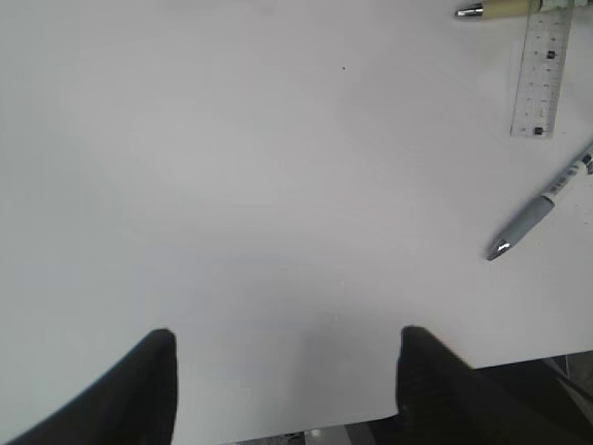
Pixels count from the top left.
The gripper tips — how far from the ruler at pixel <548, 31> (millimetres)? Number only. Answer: 335
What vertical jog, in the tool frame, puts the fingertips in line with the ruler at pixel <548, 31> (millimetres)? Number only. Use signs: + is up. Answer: 75
